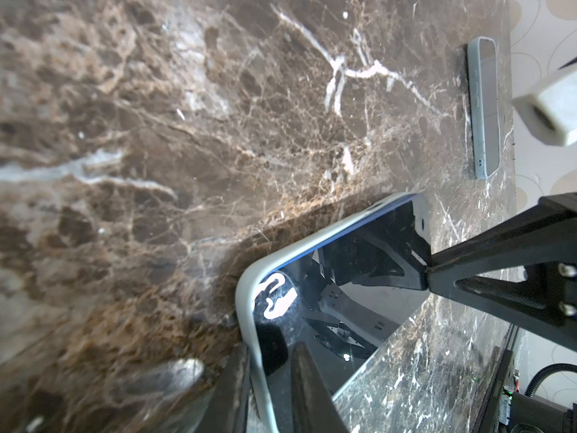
Are my fingertips within 0.2 meters of the pale slab? No
Are my fingertips within 0.01 meters of the pale phone case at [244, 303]? No
